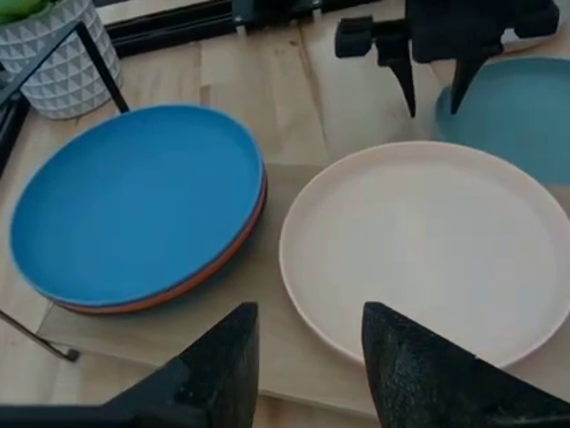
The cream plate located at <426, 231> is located 23.4 cm from the end effector's fingertips.
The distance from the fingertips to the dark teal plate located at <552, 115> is 43.7 cm.
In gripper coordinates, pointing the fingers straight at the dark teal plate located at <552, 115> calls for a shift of 25.7 cm to the right and 3.3 cm up.
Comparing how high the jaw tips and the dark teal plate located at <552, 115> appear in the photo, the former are lower.
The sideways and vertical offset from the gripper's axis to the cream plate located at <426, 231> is 9.6 cm to the right and 4.1 cm down.
